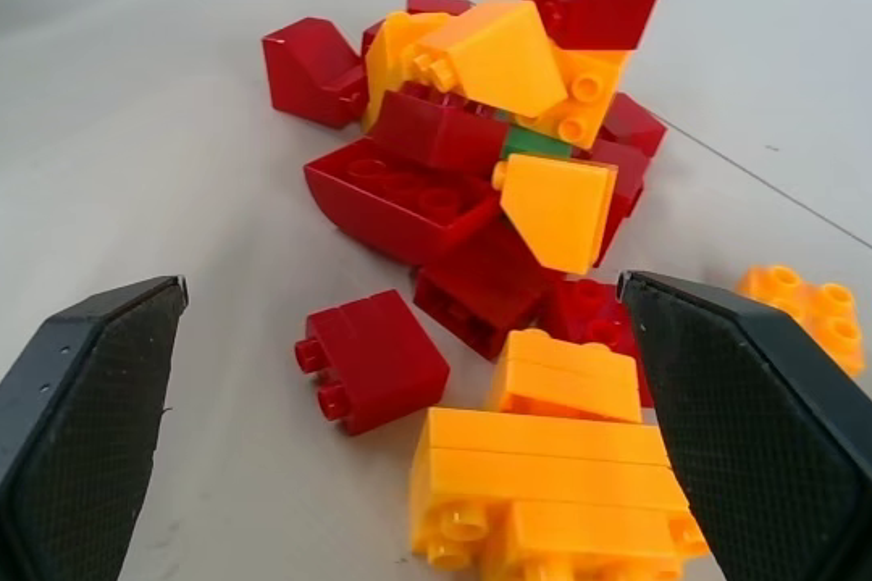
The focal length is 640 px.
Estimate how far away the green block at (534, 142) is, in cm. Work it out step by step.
True size ~ 1.6 cm
Edge pixels: (506, 142), (564, 142)
Apparent size = 564 - 506 = 58 px
Distance from the camera = focal length * true size / apparent size = 640 * 1.6 / 58 = 17.7 cm
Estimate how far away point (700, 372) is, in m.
0.079
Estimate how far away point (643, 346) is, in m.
0.098
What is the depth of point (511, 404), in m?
0.143
